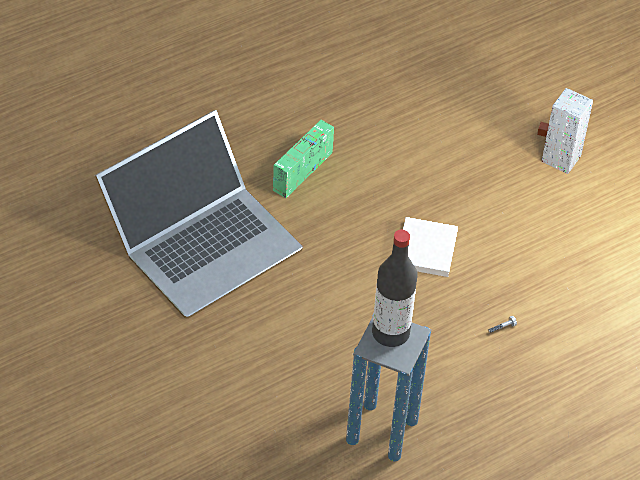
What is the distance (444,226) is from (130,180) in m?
0.721

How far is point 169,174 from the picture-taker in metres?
4.318

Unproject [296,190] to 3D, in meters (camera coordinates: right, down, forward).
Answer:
(-0.055, -0.115, 4.451)

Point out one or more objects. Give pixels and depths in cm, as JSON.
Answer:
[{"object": "box", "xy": [431, 245], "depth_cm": 433.6}]

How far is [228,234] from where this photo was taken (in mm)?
4343

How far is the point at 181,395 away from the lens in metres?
4.076

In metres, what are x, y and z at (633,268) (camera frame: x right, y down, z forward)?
(0.711, 0.065, 4.345)

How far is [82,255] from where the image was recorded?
169.47 inches

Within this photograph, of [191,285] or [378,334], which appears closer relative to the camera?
[378,334]

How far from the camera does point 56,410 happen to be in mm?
4039

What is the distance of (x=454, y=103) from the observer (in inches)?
182.97

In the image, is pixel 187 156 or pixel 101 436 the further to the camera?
pixel 187 156

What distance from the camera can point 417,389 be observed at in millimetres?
3944

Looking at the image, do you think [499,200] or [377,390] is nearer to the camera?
[377,390]

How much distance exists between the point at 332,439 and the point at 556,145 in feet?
3.091

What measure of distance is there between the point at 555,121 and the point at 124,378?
116.2 cm

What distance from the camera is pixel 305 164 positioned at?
442.9 centimetres

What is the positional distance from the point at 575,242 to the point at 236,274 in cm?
78.3
